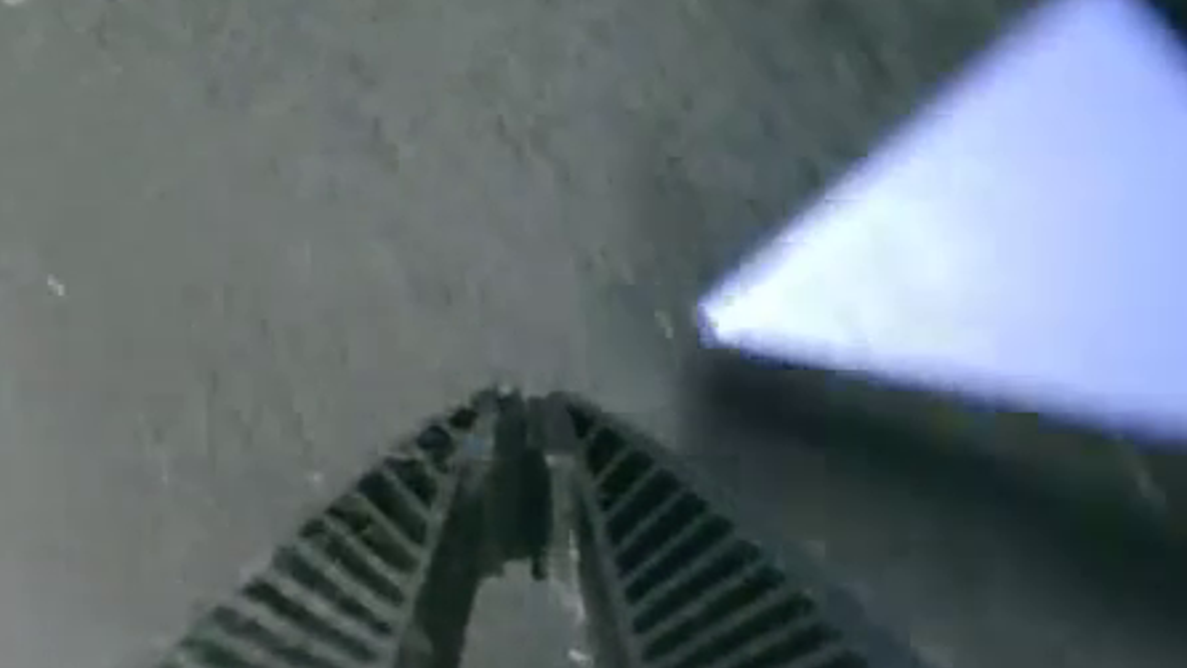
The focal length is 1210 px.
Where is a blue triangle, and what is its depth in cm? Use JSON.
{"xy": [1081, 246], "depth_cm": 11.2}
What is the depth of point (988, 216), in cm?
11.7
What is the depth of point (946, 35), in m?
0.118
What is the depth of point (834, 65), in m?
0.126
